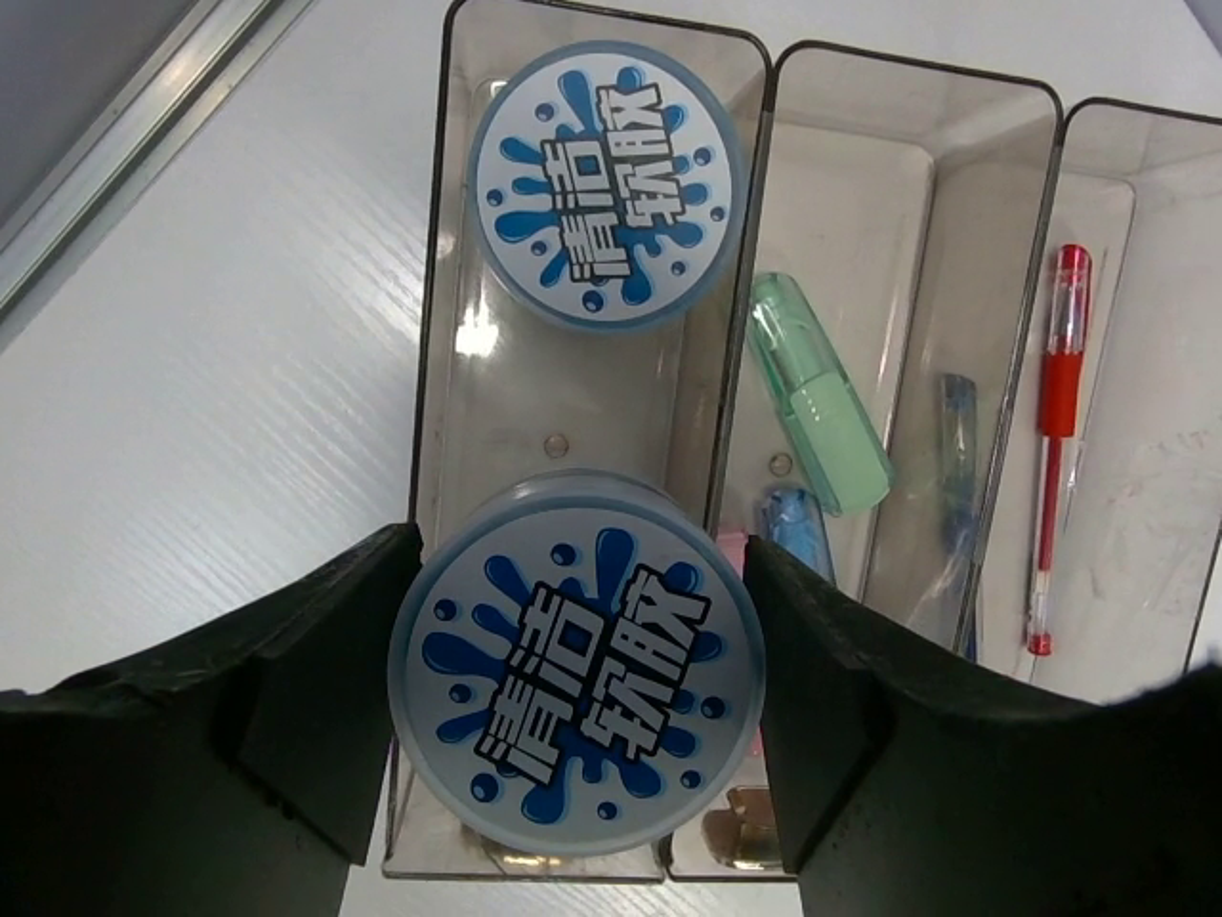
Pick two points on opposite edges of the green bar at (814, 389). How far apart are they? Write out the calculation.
Physical span: about 2.6 cm
Opposite edges: (776, 409), (846, 374)
Apparent span = sqrt((846 - 776)^2 + (409 - 374)^2) = 78 px
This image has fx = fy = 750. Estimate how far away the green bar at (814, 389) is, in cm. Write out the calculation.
Distance from the camera = focal length * physical span / apparent span = 750 * 2.6 / 78 = 25.0 cm
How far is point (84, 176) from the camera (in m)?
0.227
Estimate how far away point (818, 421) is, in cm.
25.0
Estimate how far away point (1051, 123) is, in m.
0.194
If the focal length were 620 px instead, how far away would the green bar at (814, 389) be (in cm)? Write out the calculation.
Distance from the camera = focal length * physical span / apparent span = 620 * 2.6 / 78 = 20.7 cm
